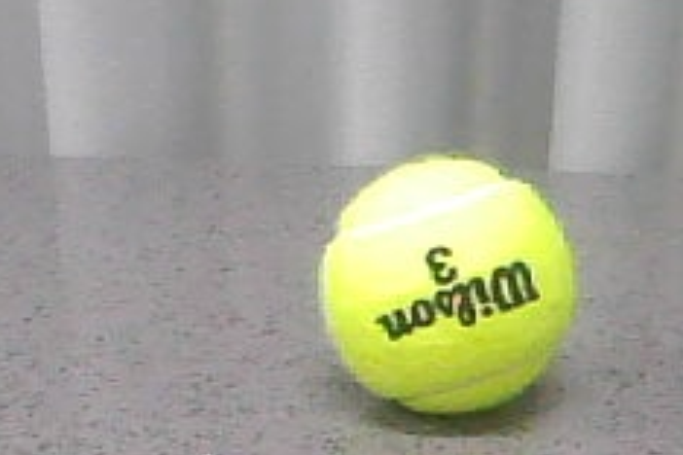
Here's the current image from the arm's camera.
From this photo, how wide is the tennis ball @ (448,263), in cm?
Approximately 6.6 centimeters.
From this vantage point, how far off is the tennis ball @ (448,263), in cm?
Approximately 35.9 centimeters.
